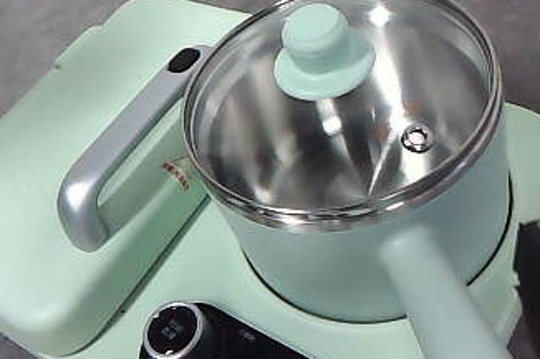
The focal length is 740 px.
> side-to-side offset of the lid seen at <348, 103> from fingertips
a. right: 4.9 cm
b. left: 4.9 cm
a. right: 4.9 cm
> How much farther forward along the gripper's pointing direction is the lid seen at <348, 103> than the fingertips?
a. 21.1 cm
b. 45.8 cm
a. 21.1 cm
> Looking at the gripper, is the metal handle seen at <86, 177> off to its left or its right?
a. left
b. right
a. left
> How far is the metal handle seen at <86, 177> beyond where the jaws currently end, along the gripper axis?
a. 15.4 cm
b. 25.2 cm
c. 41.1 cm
b. 25.2 cm
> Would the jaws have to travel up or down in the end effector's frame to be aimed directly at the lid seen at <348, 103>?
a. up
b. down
b. down
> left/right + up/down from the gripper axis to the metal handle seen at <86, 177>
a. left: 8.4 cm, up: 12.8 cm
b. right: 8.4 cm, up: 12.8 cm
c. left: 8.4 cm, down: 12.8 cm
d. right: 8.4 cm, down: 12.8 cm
c. left: 8.4 cm, down: 12.8 cm
